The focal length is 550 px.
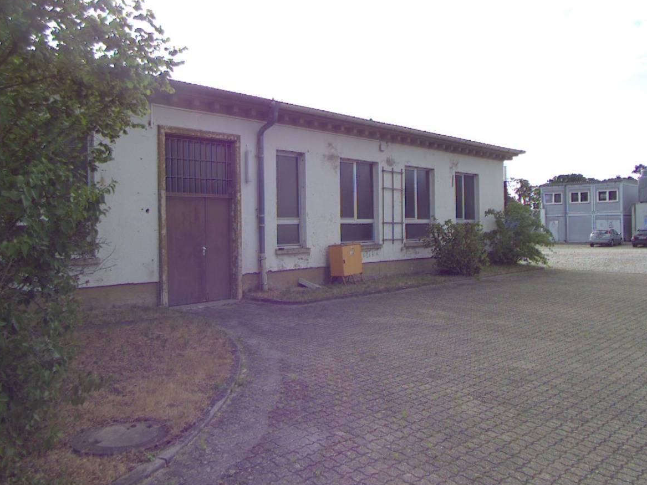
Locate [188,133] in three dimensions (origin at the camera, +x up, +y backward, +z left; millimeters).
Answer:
(2087, -10568, 2683)

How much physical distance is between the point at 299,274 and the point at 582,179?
51350 mm

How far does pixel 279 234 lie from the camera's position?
1448cm

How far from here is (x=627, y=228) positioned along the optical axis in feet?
179

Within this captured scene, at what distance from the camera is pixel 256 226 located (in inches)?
474

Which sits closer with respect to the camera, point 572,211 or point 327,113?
point 327,113

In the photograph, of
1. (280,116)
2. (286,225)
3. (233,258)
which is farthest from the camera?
(286,225)

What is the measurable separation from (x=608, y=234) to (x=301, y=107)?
1758 inches

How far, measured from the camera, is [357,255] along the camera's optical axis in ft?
46.1

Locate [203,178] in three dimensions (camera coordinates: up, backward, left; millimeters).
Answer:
(1496, -12992, 2926)

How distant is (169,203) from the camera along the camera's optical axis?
10.5 m

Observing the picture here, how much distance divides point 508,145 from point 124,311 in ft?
51.6

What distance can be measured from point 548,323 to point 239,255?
19.9 feet

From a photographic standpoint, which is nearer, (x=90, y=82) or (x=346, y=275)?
(x=90, y=82)

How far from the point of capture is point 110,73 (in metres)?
3.84

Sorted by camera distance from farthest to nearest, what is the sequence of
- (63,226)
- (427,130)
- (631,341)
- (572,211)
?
(572,211)
(427,130)
(631,341)
(63,226)

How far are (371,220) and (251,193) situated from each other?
4619 millimetres

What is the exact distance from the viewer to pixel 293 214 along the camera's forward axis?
44.9ft

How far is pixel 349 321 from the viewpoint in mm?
9104

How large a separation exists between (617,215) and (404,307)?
170ft

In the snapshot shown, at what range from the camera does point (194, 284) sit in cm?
1099

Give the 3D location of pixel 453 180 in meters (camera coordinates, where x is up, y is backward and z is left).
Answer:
(2.06, -19.25, -4.41)

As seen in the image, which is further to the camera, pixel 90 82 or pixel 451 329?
pixel 451 329
